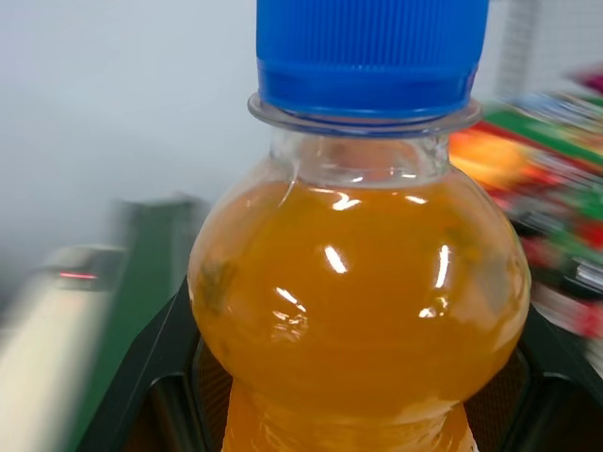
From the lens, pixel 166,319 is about 7.1 centimetres away.
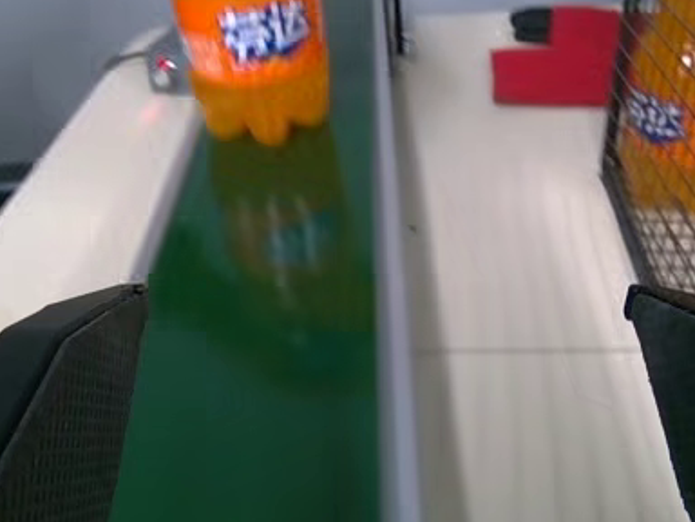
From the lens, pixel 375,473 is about 18.2 centimetres away.
